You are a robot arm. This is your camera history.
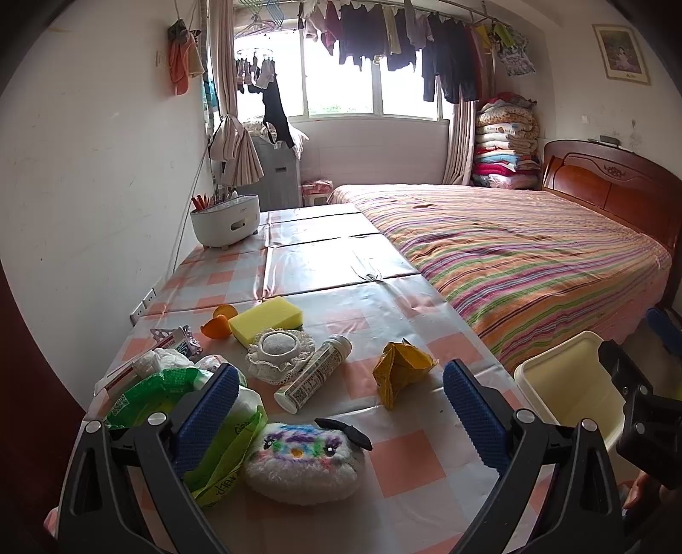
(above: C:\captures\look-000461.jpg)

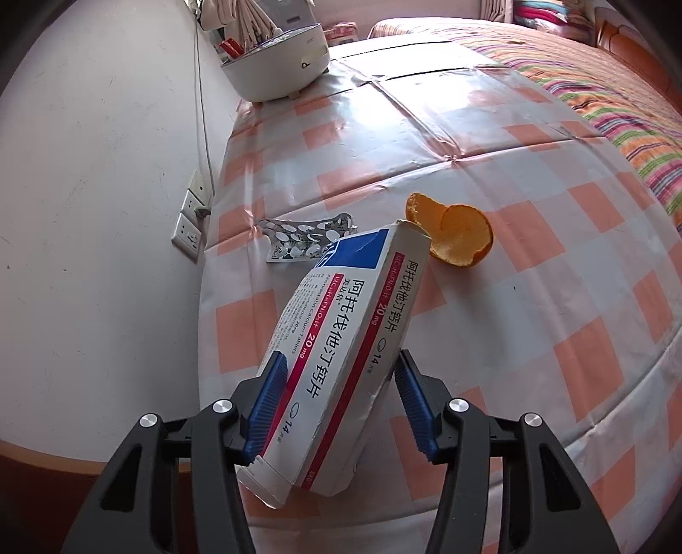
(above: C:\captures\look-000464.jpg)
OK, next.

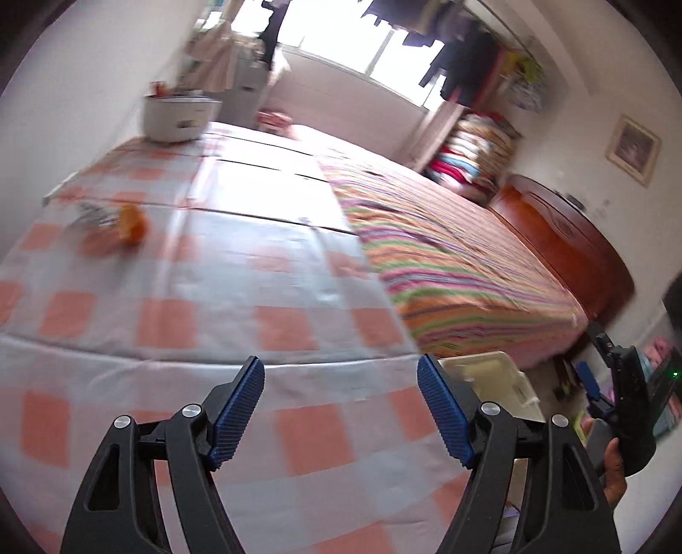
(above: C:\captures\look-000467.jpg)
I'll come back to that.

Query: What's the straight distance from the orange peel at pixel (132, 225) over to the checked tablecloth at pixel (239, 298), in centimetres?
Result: 15.5 cm
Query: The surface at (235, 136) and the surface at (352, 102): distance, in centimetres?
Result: 211.6 cm
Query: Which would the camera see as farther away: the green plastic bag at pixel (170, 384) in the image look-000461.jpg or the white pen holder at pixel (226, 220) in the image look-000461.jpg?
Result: the white pen holder
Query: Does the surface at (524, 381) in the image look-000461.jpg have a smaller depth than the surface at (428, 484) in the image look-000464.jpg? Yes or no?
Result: no
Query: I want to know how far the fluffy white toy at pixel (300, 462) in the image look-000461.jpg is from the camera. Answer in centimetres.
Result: 14.9 cm
